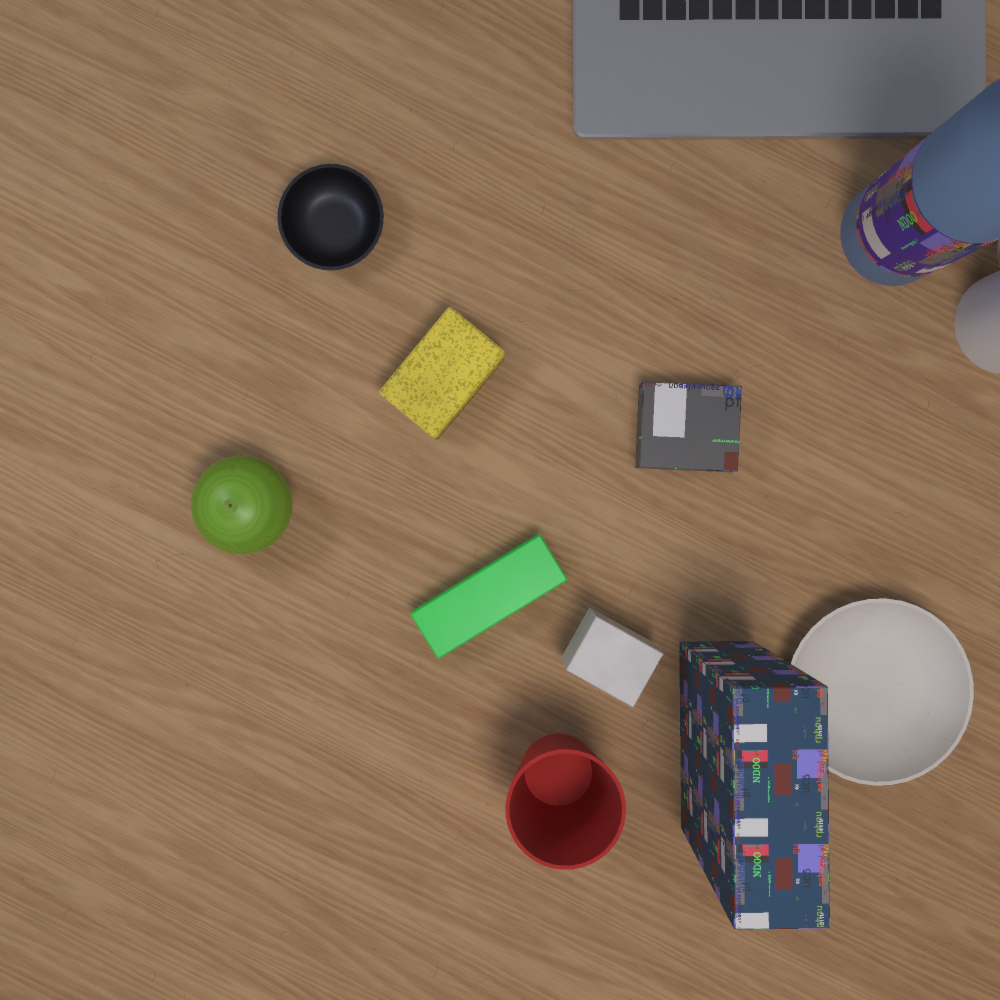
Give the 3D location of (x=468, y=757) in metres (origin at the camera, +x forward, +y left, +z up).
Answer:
(0.888, 0.026, -0.216)

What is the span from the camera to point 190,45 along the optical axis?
0.882m

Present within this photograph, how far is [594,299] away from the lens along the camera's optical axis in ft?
2.899

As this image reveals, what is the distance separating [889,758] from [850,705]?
5.2 cm

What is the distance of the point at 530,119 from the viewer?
34.73 inches

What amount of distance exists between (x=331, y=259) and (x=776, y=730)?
507mm

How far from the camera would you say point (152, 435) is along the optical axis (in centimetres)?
88.6

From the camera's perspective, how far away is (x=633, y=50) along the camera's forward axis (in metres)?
0.869

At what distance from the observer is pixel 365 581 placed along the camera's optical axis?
0.887 m

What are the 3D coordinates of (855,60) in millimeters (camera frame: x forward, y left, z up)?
(869, -291, 360)

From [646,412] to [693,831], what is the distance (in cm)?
33.3

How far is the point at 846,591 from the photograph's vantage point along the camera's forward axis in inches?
34.88

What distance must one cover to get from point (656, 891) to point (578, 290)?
50.7 cm

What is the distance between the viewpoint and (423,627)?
2.827 feet

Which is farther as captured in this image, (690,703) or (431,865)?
(431,865)
